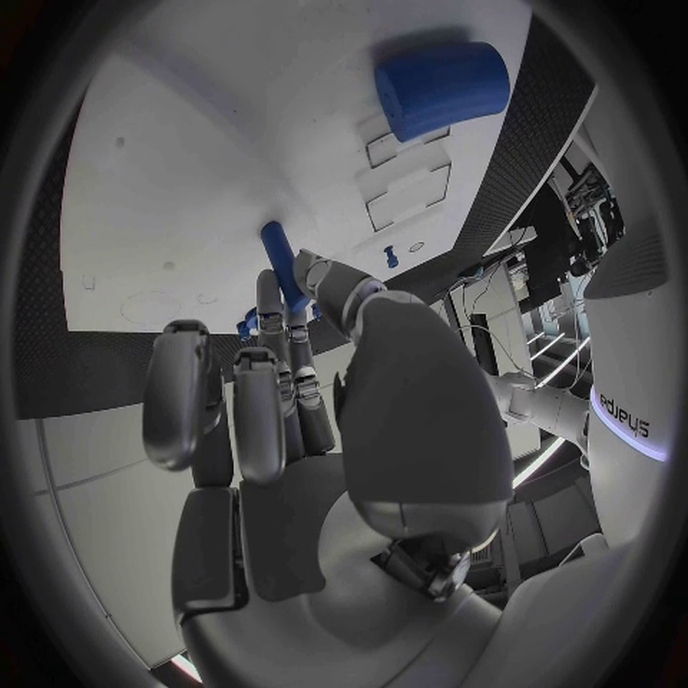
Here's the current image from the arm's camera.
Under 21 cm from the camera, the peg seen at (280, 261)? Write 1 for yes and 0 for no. 1
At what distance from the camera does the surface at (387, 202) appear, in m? around 0.133 m
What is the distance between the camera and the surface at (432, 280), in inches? around 20.5 in
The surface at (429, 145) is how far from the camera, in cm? around 9.2 cm
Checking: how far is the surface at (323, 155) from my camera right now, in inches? around 3.9 in
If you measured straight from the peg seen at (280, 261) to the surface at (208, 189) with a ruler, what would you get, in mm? around 59 mm
